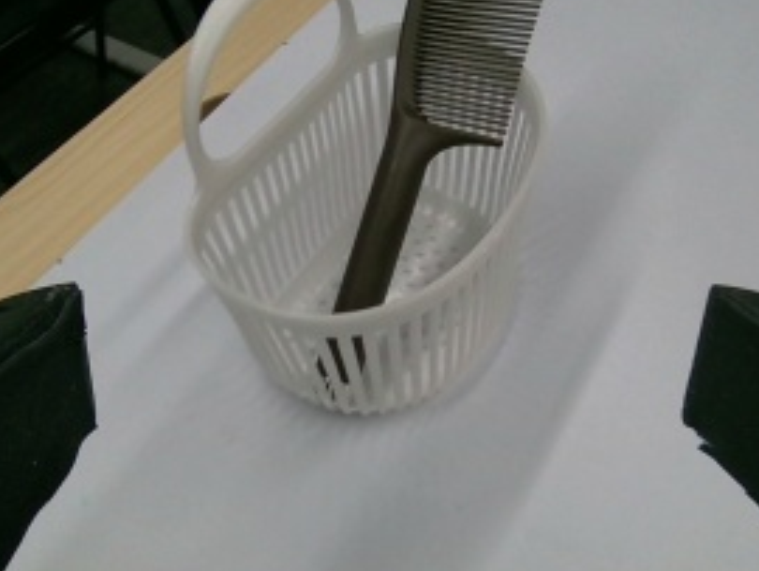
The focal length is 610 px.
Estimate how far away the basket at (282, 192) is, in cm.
24.6
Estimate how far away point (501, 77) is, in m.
0.23
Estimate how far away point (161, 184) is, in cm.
34.6
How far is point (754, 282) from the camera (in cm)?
27.0
